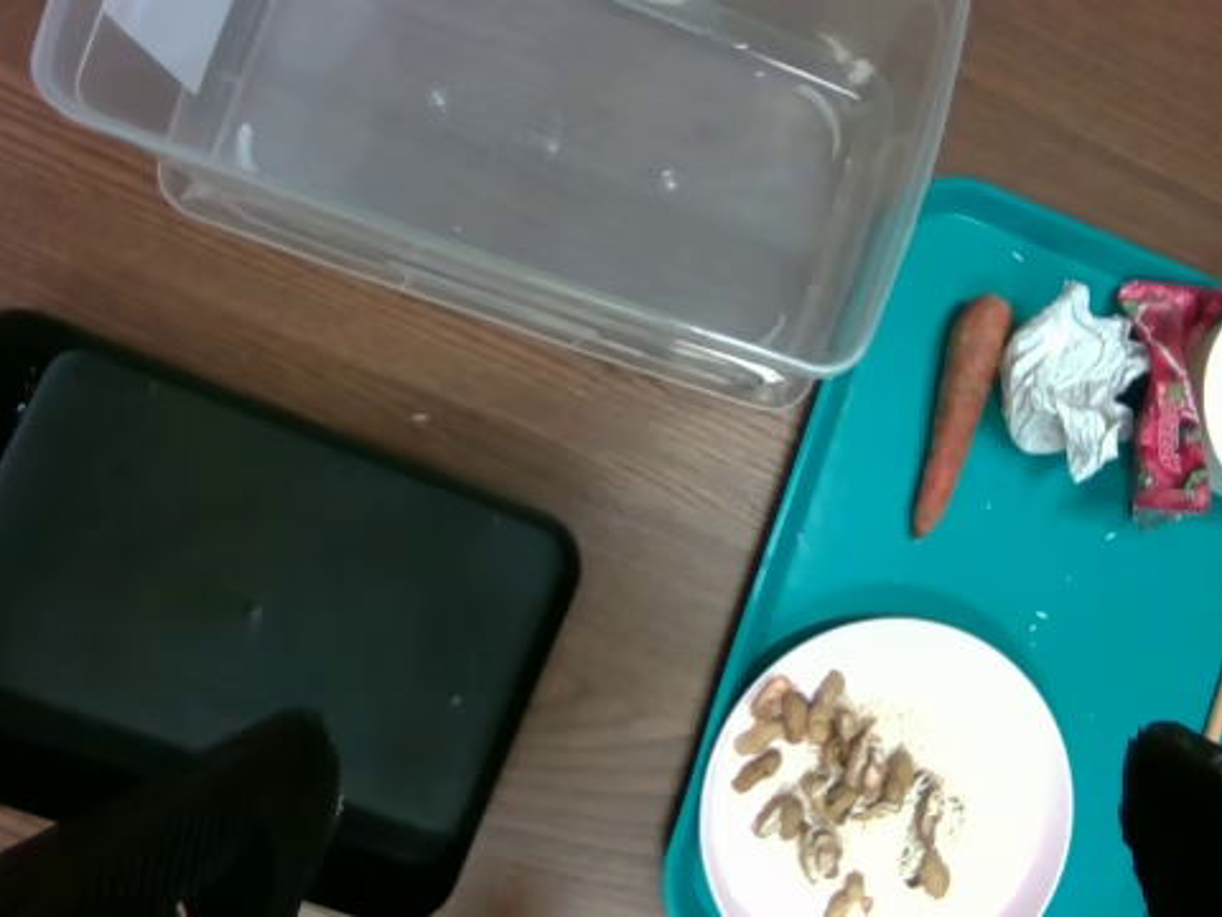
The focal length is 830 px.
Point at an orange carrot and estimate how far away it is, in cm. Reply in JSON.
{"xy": [981, 327], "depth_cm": 41.0}
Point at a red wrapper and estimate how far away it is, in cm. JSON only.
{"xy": [1174, 309], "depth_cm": 42.7}
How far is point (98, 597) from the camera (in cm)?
36.8
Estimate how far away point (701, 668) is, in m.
0.410
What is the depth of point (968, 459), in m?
0.432
